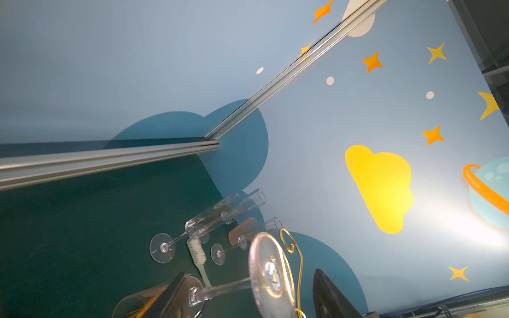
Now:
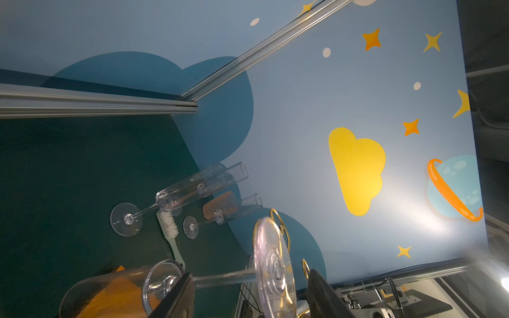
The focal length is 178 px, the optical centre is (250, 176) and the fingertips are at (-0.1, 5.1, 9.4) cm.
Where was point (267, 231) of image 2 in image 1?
[259, 243]
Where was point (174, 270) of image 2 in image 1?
[197, 283]
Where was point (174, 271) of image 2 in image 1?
[197, 284]
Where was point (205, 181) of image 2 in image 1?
[228, 208]
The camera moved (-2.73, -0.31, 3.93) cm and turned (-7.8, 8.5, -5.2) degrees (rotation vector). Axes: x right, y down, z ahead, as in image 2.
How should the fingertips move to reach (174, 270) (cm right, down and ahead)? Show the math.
Same point in image 1: (197, 283)
Lens distortion: small, but non-square pixels can throw off triangulation
Depth by eye ≈ 17.1 cm
Right of the camera ≈ -7.3 cm
Down from the camera ≈ 8.3 cm
From the fingertips = (right, down, depth) - fingertips = (-7.3, 8.3, 17.1) - (-0.1, 5.1, 9.4) = (-7.2, 3.2, 7.7) cm
Would closing now pinch that exact spot? no
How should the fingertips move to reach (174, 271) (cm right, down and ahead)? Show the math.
Same point in image 1: (197, 284)
Lens distortion: small, but non-square pixels can throw off triangulation
Depth by eye ≈ 17.0 cm
Right of the camera ≈ -7.3 cm
Down from the camera ≈ 8.3 cm
From the fingertips = (right, down, depth) - fingertips = (-7.3, 8.3, 17.0) - (-0.1, 5.1, 9.4) = (-7.2, 3.2, 7.6) cm
Would closing now pinch that exact spot? no
